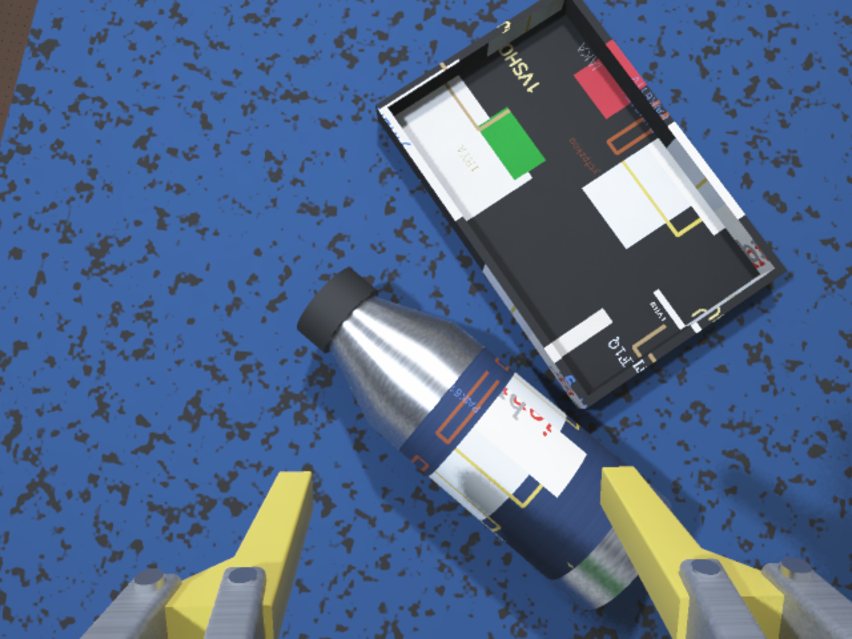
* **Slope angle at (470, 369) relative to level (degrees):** 34
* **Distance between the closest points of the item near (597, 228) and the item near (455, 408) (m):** 0.009
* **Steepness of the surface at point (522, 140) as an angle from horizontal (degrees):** 0
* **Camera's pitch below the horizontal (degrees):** 82
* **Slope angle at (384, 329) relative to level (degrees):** 27
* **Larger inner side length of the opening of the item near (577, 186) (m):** 0.136
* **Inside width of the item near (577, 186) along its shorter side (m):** 0.086
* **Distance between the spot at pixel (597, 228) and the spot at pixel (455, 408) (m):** 0.102
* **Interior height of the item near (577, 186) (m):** 0.012
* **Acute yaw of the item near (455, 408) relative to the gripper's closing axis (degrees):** 41
